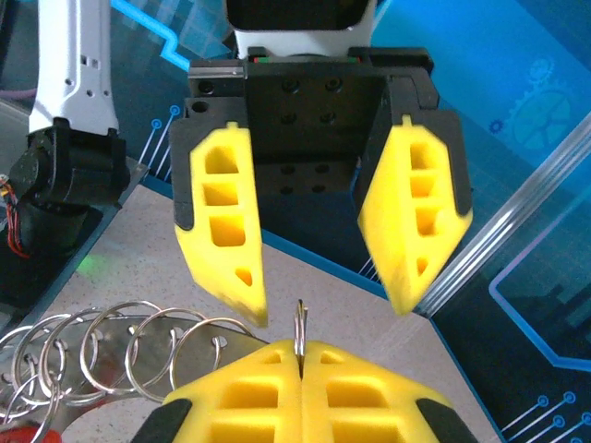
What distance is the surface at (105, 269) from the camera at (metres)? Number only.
0.428
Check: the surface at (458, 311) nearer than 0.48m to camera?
Nope.
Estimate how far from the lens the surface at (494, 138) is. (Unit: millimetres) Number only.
740
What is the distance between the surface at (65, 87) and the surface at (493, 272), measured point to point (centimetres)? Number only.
85.0
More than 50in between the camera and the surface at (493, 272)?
Nope.
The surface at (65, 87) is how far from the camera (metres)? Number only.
0.330
